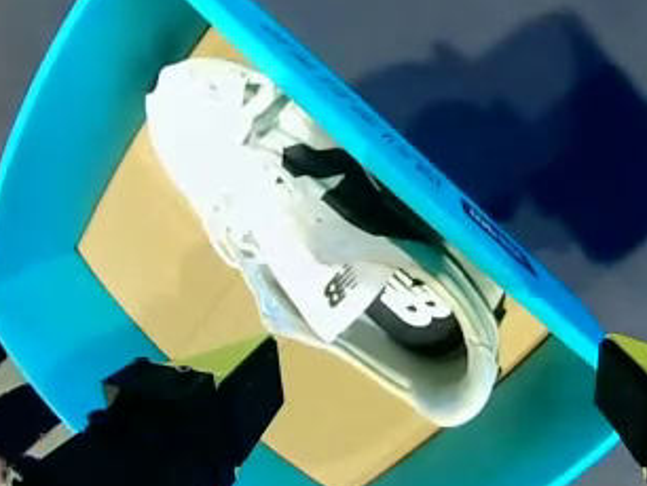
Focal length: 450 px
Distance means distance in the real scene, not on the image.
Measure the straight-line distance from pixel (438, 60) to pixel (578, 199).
About 144 mm
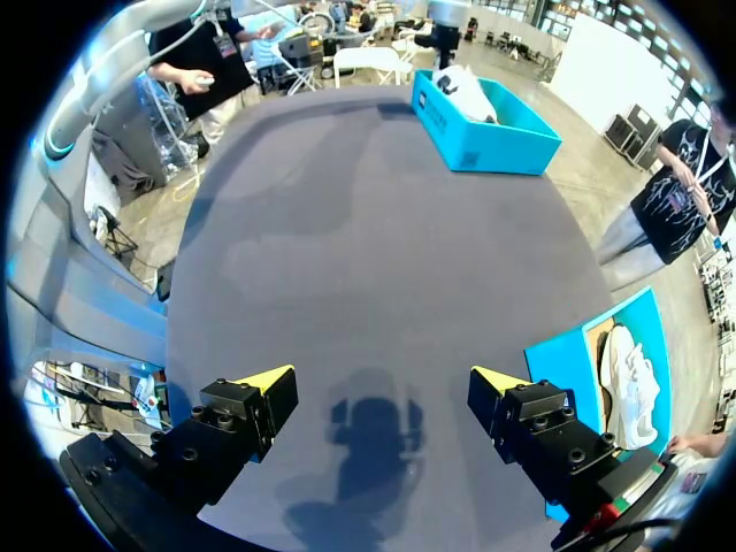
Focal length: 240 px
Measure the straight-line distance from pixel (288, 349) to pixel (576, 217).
About 2315 mm
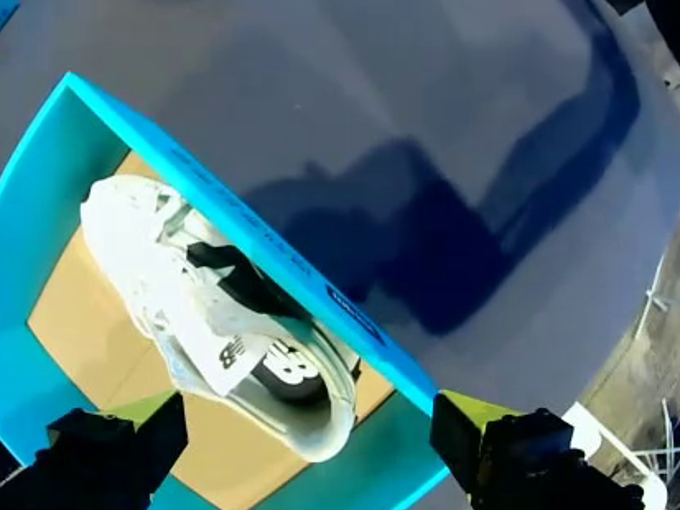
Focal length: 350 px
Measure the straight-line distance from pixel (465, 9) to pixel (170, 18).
About 335 mm
